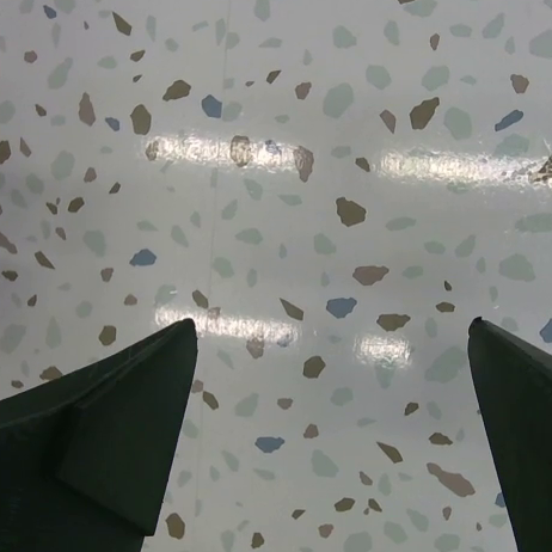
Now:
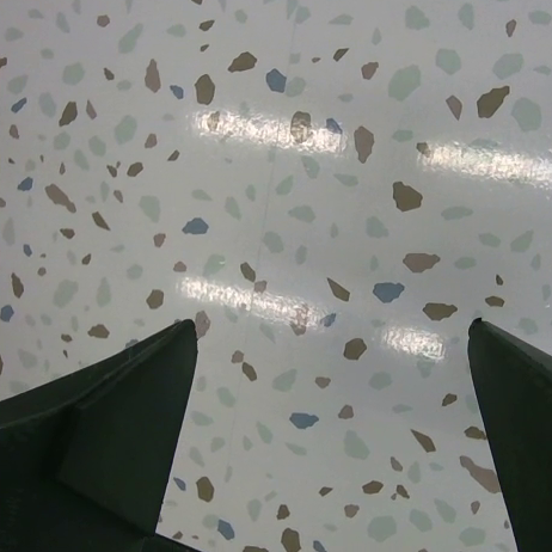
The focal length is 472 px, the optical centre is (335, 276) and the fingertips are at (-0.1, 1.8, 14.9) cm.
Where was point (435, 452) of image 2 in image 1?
[402, 462]
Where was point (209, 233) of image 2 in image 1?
[158, 263]
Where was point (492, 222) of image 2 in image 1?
[436, 230]
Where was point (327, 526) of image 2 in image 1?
[303, 549]
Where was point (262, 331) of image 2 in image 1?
[219, 358]
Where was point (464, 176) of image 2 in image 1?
[404, 187]
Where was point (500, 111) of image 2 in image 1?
[432, 122]
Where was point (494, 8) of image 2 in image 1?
[417, 24]
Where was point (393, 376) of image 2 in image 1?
[354, 391]
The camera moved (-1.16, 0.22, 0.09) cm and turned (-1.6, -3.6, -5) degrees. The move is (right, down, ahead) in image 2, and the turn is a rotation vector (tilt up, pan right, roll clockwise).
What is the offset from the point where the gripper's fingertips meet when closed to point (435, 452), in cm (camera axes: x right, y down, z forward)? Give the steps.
Same point in image 1: (402, 462)
Lens distortion: small
Corrected for the turn = (402, 462) rotated by (1.6, 3.6, 5) degrees = (416, 455)
Disparity in x = 416 - 435 = -19 px
Pixels from centre = 416 - 335 = 81 px
Depth = (focal length * move right - pixels from centre * move ahead) / disparity = (472 * (-1.16) - 81 * 0.09) / (-19) = (-547.52 - 7.29) / (-19) = -554.81 / (-19) = 29.2 cm
Right of the camera = (x - centre x) * depth / focal length = (435 - 335) * 29.2 / 472 = 6.2 cm
Down from the camera = (y - centre y) * depth / focal length = (452 - 276) * 29.2 / 472 = 10.9 cm
From the fingertips = (right, down, depth) - fingertips = (6.2, 10.9, 29.2) - (-0.1, 1.8, 14.9) = (6.3, 9.1, 14.3) cm
Between the fingers? no
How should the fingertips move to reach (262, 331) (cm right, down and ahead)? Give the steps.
Same point in image 1: (219, 358)
Lens distortion: small
Corrected for the turn = (219, 358) rotated by (1.6, 3.6, 5) degrees = (244, 335)
Disparity in x = 244 - 262 = -18 px
Pixels from centre = 244 - 335 = -91 px
Depth = (focal length * move right - pixels from centre * move ahead) / disparity = (472 * (-1.16) - (-91) * 0.09) / (-18) = (-547.52 - (-8.19)) / (-18) = -539.33 / (-18) = 30.0 cm
Right of the camera = (x - centre x) * depth / focal length = (262 - 335) * 30.0 / 472 = -4.6 cm
Down from the camera = (y - centre y) * depth / focal length = (331 - 276) * 30.0 / 472 = 3.5 cm
From the fingertips = (right, down, depth) - fingertips = (-4.6, 3.5, 30.0) - (-0.1, 1.8, 14.9) = (-4.5, 1.7, 15.1) cm
Between the fingers? no
